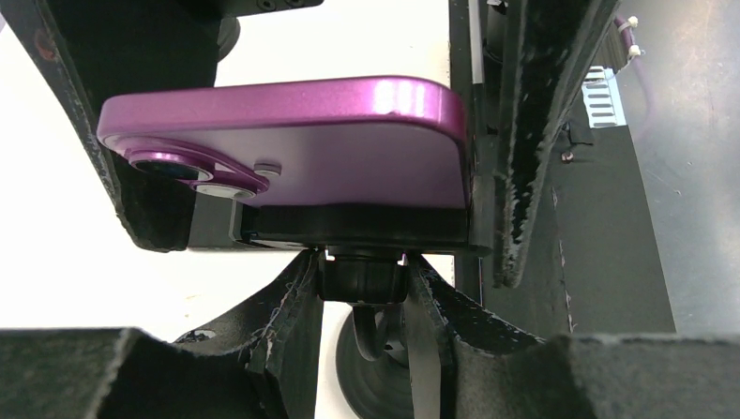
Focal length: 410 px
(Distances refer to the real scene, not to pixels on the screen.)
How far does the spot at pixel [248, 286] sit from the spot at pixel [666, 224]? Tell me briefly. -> roughly 339 millimetres
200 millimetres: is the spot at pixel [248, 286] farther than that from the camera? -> yep
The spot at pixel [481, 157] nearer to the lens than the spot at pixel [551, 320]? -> nope
